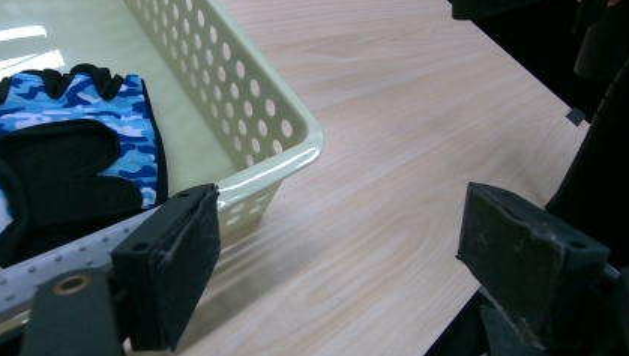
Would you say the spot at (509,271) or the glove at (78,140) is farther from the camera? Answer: the glove at (78,140)
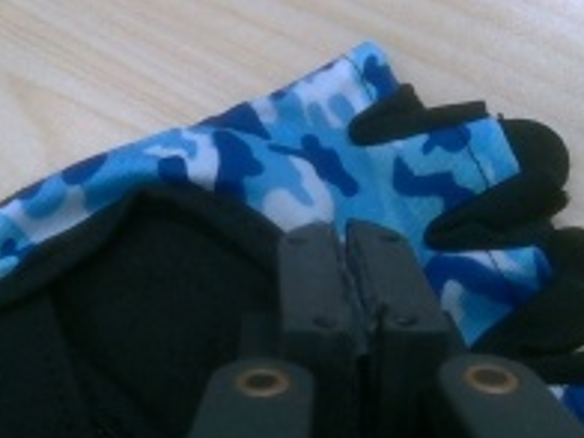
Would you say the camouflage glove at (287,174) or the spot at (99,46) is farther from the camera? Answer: the spot at (99,46)
